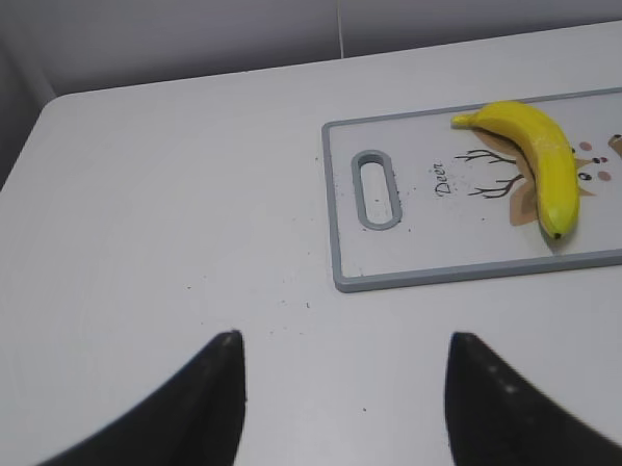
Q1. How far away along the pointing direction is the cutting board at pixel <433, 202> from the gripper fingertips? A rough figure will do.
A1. 35 centimetres

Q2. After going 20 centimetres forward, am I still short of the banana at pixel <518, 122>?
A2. Yes

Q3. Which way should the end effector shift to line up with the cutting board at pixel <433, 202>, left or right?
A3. Right

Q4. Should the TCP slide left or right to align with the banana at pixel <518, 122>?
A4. Right

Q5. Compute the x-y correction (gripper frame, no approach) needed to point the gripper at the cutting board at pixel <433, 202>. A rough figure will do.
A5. 9 centimetres to the right; 7 centimetres down

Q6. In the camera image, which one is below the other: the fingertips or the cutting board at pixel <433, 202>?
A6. The fingertips

